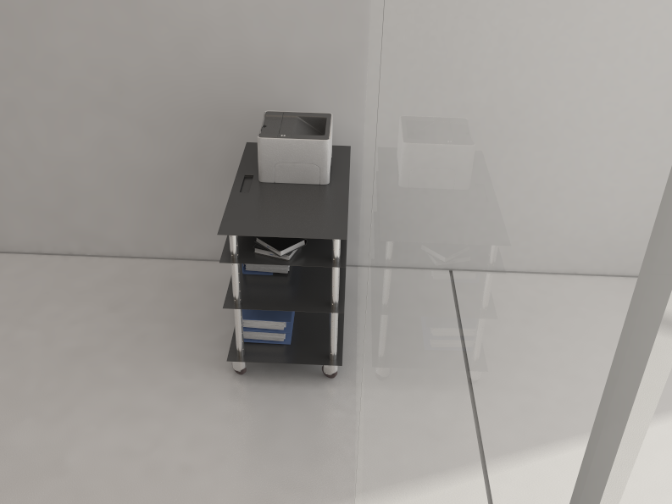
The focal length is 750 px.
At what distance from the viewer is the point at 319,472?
10.7 ft

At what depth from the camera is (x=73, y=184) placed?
4422mm

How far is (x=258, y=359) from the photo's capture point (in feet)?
12.1

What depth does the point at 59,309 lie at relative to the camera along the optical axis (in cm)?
420

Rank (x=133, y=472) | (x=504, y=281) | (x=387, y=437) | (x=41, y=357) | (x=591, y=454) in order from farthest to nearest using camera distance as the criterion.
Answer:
1. (x=41, y=357)
2. (x=133, y=472)
3. (x=387, y=437)
4. (x=504, y=281)
5. (x=591, y=454)

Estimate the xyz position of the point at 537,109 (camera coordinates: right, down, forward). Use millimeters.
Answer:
(79, -55, 295)

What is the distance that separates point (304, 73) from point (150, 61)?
818 mm

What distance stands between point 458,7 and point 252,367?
342 cm

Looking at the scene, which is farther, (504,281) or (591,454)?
(504,281)

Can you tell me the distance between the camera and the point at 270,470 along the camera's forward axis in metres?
3.25

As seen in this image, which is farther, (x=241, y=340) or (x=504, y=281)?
(x=241, y=340)

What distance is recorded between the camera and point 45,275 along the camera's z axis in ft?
14.7

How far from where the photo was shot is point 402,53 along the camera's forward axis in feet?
3.77

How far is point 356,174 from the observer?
4331 mm

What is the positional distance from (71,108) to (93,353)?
136cm

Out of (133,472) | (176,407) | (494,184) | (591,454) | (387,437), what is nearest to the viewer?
(591,454)

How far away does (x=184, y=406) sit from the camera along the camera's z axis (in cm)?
358

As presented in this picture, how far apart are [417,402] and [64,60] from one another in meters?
3.83

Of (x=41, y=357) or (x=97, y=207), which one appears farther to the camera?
(x=97, y=207)

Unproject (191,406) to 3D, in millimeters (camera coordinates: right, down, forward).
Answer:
(-695, 740, 3582)

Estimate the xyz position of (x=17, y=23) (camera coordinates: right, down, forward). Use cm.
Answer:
(-165, -118, 393)

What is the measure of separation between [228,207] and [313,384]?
38.6 inches

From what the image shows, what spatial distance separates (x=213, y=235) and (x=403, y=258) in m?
3.73
